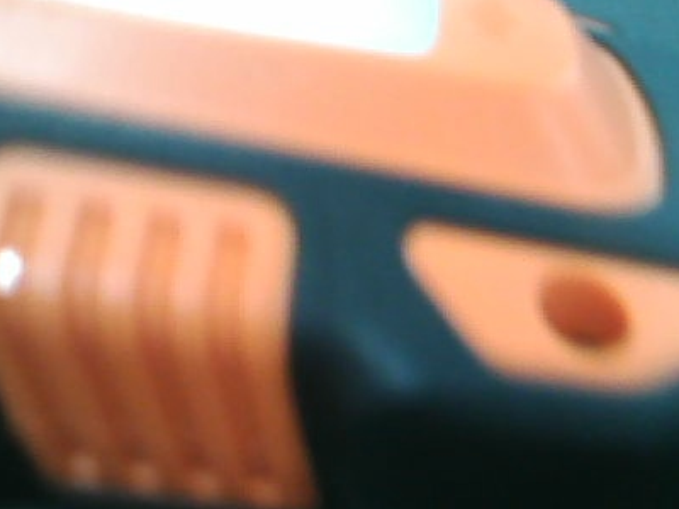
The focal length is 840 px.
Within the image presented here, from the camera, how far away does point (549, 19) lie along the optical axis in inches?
2.58

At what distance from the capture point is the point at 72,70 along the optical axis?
0.177 ft

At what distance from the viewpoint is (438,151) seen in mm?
55

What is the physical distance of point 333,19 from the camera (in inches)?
2.42

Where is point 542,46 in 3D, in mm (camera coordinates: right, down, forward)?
(15, -16, 62)

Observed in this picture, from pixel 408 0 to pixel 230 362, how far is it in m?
0.03

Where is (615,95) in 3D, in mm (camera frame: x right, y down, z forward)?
(20, -11, 60)

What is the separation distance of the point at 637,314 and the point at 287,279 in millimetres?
21

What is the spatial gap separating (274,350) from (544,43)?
0.03m

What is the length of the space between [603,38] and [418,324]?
0.03m

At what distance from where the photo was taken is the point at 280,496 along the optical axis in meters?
0.06

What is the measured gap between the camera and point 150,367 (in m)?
0.05

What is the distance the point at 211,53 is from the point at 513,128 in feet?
0.07

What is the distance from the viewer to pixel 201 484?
0.06 metres

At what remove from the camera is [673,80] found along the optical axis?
0.209ft

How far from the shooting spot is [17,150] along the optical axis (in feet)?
0.17

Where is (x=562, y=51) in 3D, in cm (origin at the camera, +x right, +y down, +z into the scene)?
(1.7, -1.5, 6.2)
